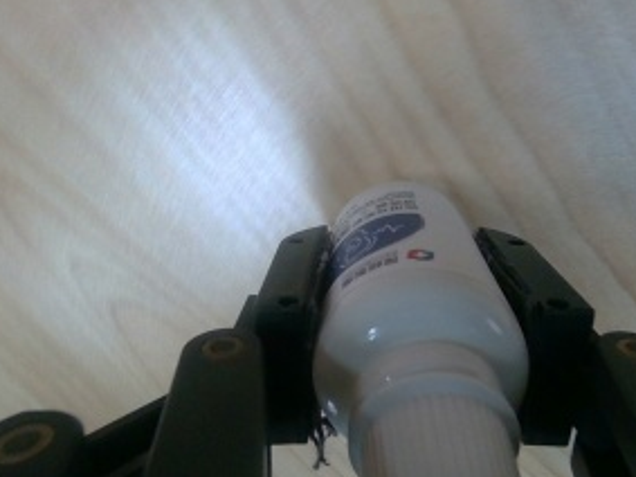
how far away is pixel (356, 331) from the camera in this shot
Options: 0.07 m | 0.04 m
0.07 m
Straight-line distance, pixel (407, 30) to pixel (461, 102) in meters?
0.02 m
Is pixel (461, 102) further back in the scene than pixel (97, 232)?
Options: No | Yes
No
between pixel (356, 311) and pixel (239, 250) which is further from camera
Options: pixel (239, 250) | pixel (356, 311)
pixel (239, 250)
